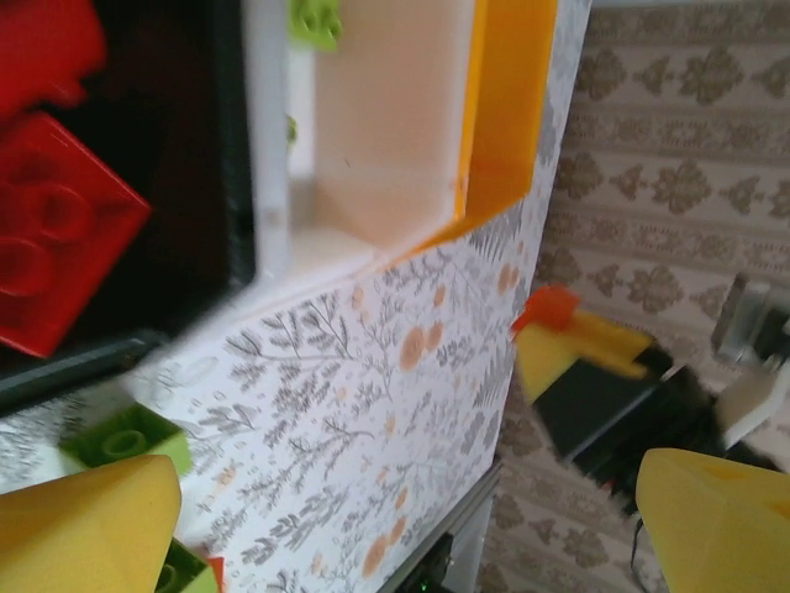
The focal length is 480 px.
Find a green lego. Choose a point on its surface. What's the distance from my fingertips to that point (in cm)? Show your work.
Where the fingertips would meet: at (408, 473), depth ≈ 9.4 cm
Green lego: at (136, 431), depth ≈ 18.2 cm
Forward = object depth - fingertip depth = 18.2 - 9.4 = 8.8 cm
Right of the fingertips ≈ -10.2 cm
Down from the fingertips ≈ 1.7 cm
Total distance = √(forward² + right² + down²) = √(8.8² + (-10.2)² + 1.7²) = 13.6 cm
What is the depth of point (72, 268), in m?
0.119
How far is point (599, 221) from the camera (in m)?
0.696
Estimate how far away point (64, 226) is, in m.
0.117
